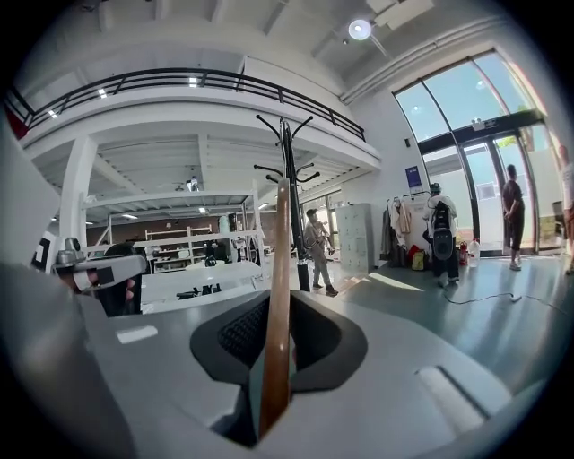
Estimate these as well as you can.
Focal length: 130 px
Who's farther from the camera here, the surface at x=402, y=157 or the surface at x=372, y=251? the surface at x=372, y=251
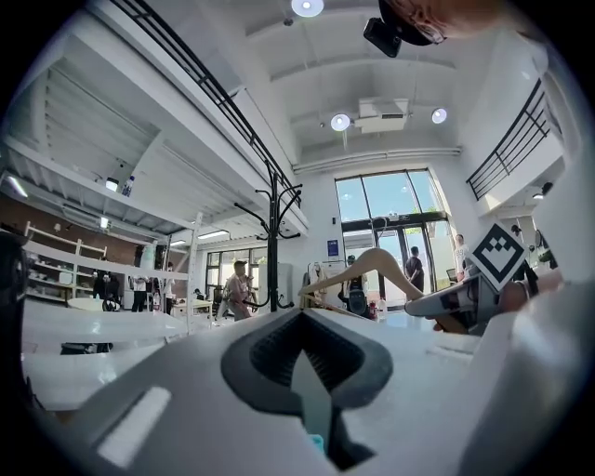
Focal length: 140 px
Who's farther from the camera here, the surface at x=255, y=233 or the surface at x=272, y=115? the surface at x=255, y=233
